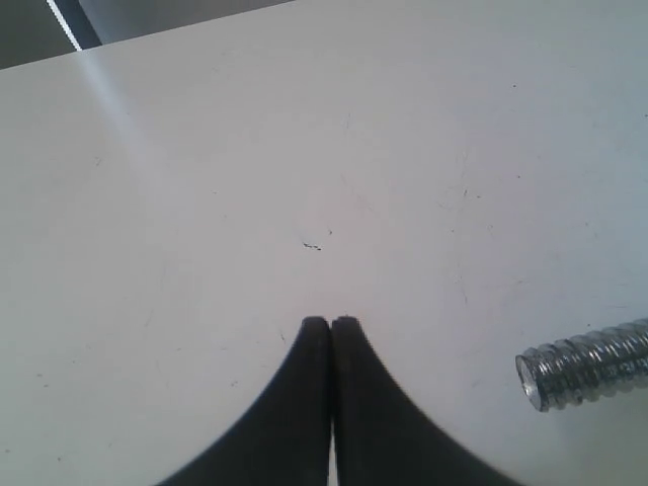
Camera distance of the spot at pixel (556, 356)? 168 mm
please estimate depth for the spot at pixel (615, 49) 411 mm
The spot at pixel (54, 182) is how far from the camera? 439 mm
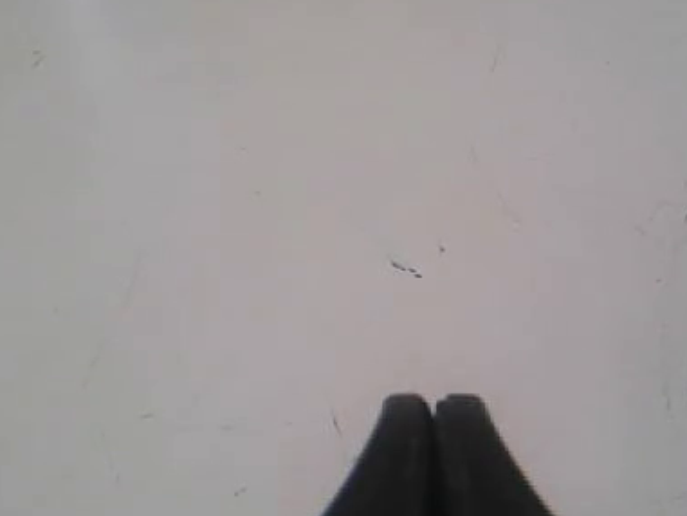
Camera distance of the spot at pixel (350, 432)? 260 mm
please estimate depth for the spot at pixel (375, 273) 308 mm
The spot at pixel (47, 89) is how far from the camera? 432 mm
